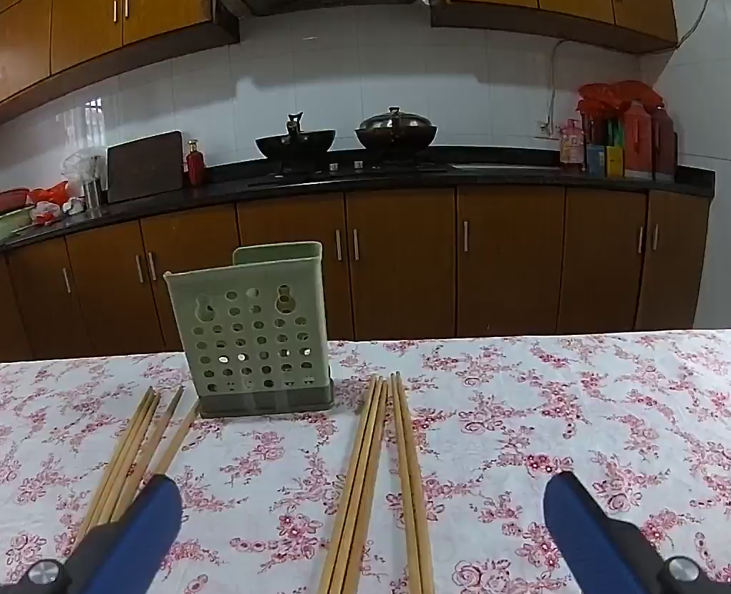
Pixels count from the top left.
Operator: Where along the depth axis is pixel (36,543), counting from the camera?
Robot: About 21.9 centimeters.
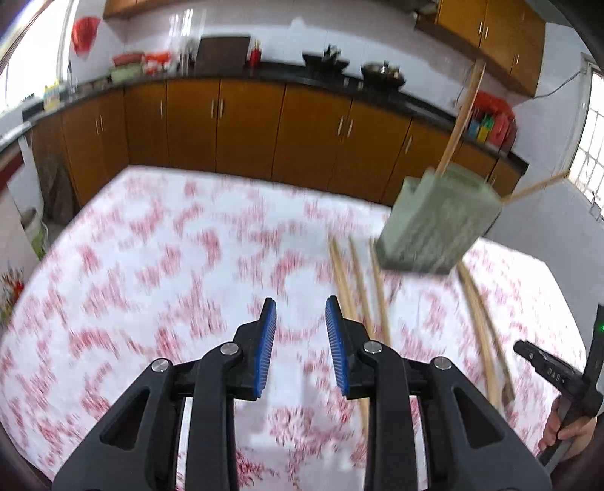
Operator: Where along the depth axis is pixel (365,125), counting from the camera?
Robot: About 118.2 centimeters.
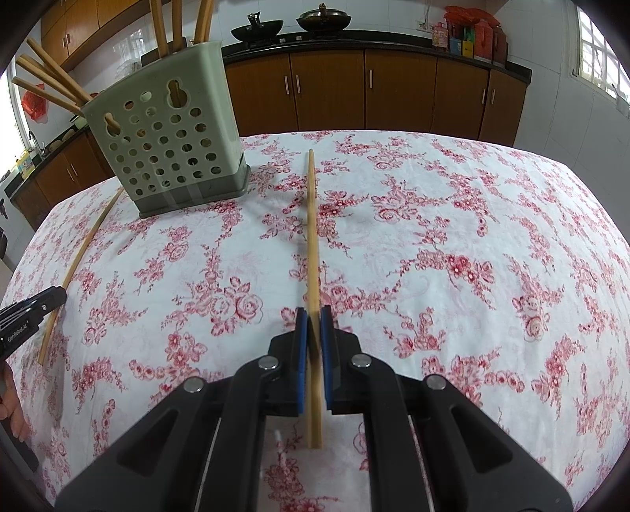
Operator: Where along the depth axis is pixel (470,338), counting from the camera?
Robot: About 11.2 centimeters.
